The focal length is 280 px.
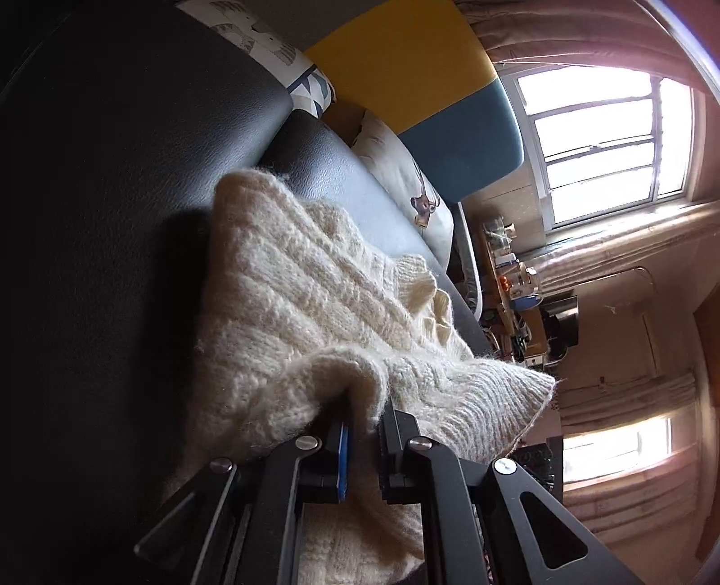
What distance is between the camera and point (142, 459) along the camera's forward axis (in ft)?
0.234

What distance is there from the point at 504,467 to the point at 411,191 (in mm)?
708

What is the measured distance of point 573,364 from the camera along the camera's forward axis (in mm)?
2290

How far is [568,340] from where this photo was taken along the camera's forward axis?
217.6 centimetres

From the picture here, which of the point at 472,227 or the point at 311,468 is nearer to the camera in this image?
the point at 311,468

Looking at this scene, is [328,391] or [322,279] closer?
[328,391]

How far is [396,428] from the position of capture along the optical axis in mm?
88

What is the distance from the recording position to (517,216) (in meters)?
1.293

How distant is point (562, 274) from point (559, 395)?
169.6 cm

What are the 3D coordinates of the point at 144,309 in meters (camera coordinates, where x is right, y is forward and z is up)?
(-0.088, 0.089, 0.003)

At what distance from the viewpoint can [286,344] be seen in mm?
105

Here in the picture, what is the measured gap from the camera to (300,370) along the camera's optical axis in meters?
0.094

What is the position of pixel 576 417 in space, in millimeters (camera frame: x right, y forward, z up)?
(2251, 2063, -1054)

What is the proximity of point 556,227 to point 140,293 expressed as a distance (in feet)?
6.434

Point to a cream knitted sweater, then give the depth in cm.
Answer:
(306, 315), 12.0 cm

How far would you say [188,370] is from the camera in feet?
0.332

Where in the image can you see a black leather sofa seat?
(113, 225)

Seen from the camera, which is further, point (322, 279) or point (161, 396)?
point (322, 279)

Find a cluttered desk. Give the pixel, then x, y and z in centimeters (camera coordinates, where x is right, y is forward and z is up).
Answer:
[509,279], at (79.9, 131.4, 19.2)

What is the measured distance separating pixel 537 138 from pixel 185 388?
147.2cm
